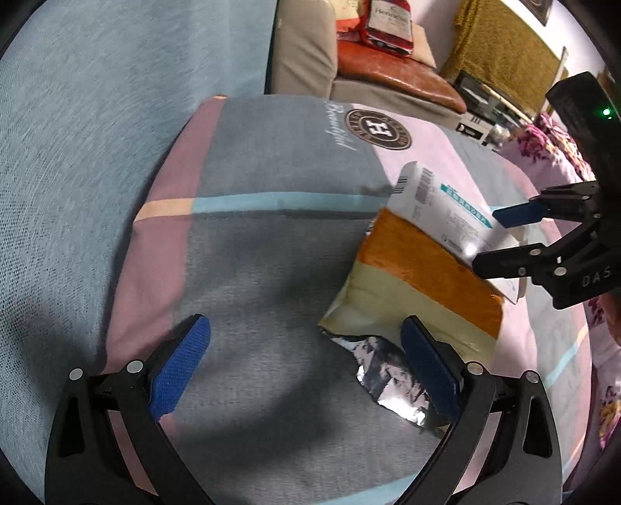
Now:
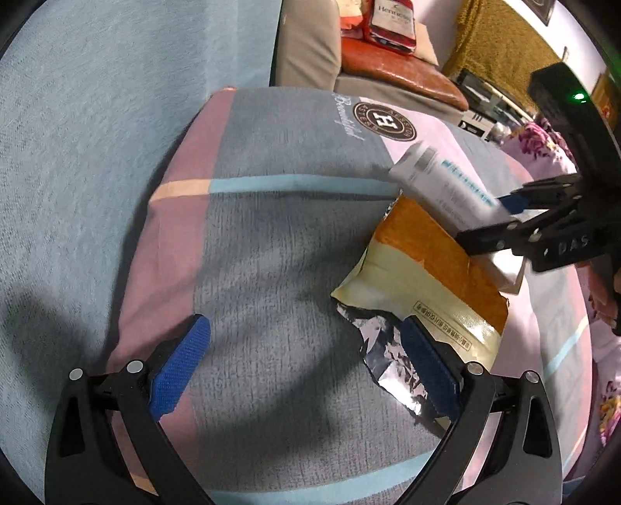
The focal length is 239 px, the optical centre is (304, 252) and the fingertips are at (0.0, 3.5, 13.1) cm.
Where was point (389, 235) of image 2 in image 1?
[373, 254]
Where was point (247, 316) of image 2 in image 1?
[229, 342]
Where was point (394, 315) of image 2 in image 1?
[385, 338]
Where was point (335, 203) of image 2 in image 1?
[321, 222]
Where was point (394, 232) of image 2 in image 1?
[378, 250]
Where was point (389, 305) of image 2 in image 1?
[378, 329]
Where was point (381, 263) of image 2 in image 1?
[367, 286]
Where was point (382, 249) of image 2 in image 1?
[366, 270]
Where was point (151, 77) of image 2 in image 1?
[138, 86]
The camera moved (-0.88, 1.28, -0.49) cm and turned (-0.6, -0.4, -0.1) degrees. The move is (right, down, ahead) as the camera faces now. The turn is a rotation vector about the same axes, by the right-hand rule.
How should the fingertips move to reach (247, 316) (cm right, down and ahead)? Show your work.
In image 1: (229, 342)
Lens distortion: too large to triangulate
Depth by eye ≈ 12.0 cm
Right of the camera ≈ -3.0 cm
Down from the camera ≈ 3.3 cm
Offset = (right, down, depth) − fingertips = (-3.0, 3.3, 12.0) − (0.0, 3.5, 13.1) = (-3.0, -0.2, -1.1) cm
Is that point where the fingertips would close? maybe
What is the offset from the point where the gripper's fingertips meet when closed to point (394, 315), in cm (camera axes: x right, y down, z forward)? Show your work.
In image 1: (385, 338)
Lens distortion: too large to triangulate
Depth by eye ≈ 12.9 cm
Right of the camera ≈ 5.3 cm
Down from the camera ≈ 3.6 cm
Offset = (right, down, depth) − fingertips = (5.3, 3.6, 12.9) − (0.0, 3.5, 13.1) = (5.3, 0.1, -0.2) cm
Is that point where the fingertips would close? no
